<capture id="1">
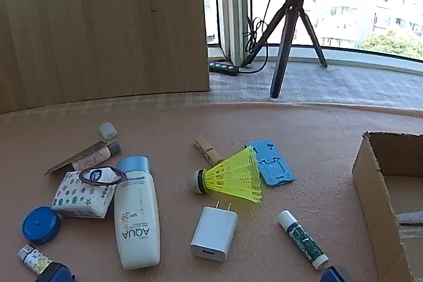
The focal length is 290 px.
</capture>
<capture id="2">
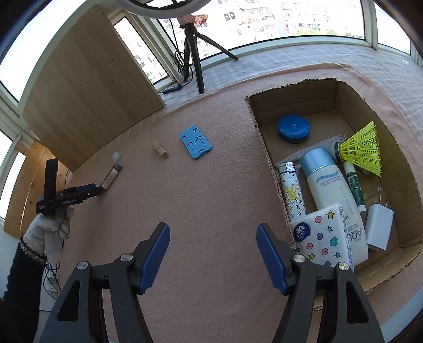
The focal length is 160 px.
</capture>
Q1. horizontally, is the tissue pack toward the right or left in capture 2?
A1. Right.

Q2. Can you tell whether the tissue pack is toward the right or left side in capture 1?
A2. Left.

